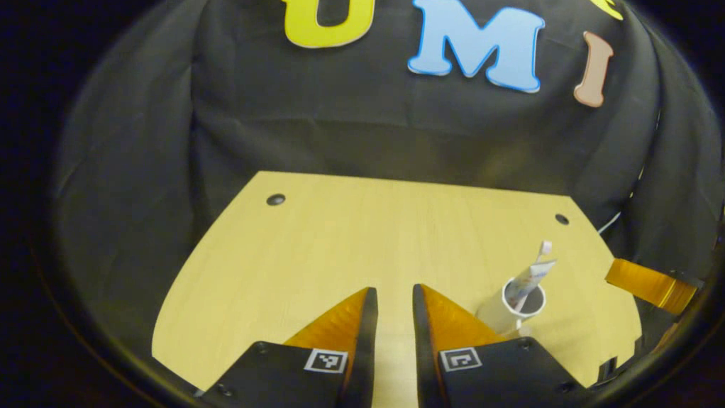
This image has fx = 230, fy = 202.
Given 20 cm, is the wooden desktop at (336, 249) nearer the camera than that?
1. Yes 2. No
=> 2
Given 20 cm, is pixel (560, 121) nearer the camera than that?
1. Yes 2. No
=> 2
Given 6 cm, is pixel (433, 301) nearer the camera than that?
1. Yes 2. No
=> 2
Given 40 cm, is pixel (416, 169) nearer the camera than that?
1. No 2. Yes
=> 1
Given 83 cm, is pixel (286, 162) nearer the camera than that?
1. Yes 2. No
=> 1
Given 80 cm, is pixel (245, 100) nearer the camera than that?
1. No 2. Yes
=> 2
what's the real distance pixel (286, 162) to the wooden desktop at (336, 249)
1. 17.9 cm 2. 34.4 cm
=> 2
